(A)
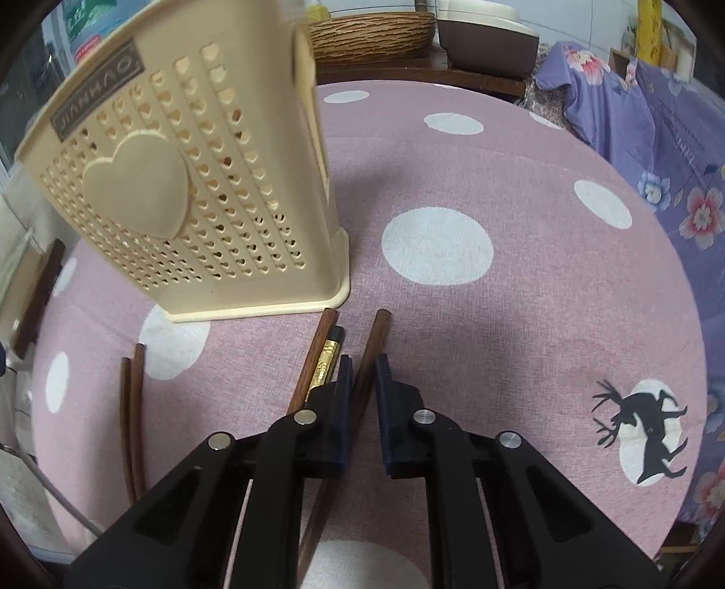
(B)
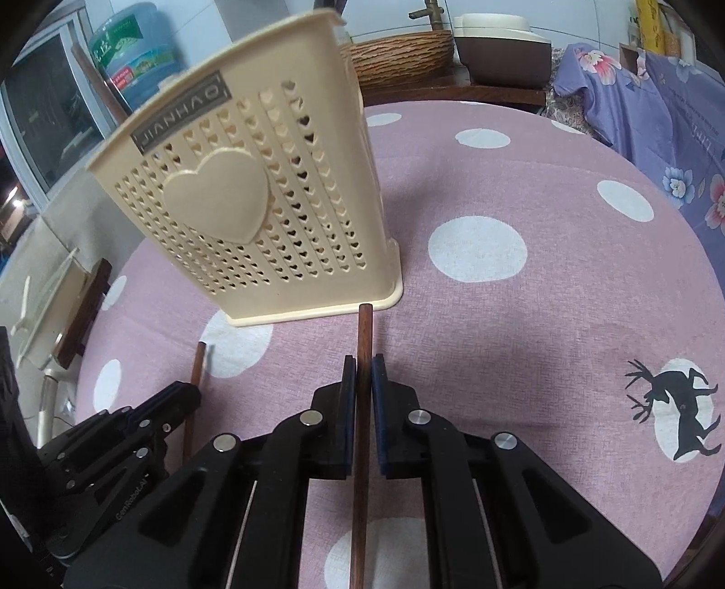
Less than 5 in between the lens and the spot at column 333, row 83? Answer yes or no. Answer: Yes
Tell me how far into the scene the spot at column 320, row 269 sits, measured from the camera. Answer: 5.8 in
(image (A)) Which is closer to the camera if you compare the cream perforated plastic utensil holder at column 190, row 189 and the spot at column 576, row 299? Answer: The cream perforated plastic utensil holder at column 190, row 189
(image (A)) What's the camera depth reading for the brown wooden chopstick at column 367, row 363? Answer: 5.1 in
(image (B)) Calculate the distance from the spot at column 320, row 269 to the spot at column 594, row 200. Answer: 9.7 in
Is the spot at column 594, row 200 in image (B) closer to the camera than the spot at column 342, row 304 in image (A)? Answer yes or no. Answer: No
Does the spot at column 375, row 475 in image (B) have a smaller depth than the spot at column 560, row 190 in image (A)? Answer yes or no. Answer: Yes
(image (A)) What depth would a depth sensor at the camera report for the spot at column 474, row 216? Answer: 7.1 in
